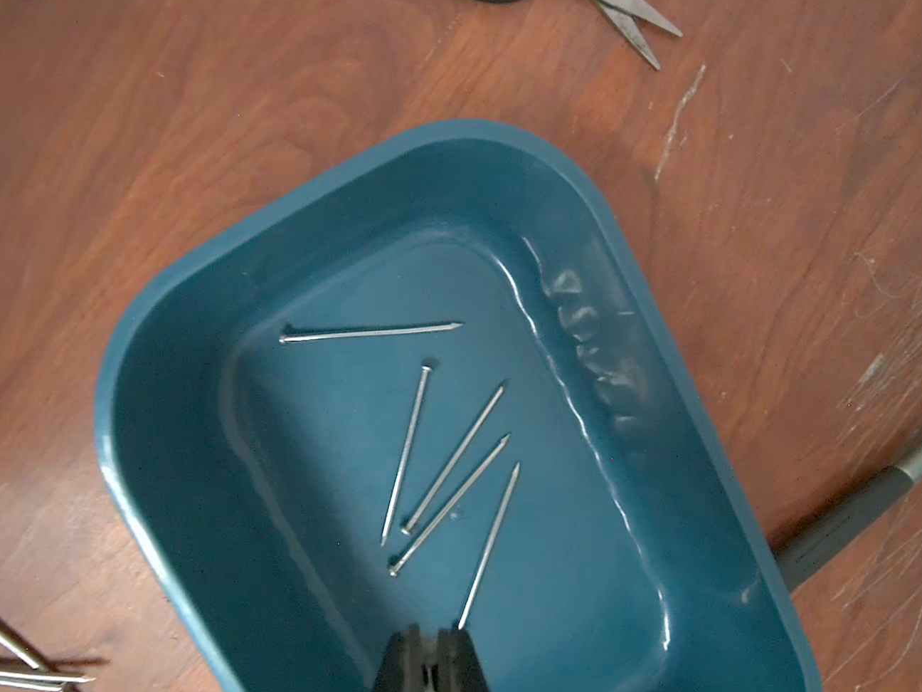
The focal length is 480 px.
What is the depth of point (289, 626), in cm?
17.4
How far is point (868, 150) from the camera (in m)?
0.221
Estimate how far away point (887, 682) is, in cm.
23.5
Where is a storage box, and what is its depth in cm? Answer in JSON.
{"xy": [126, 427], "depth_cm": 13.5}
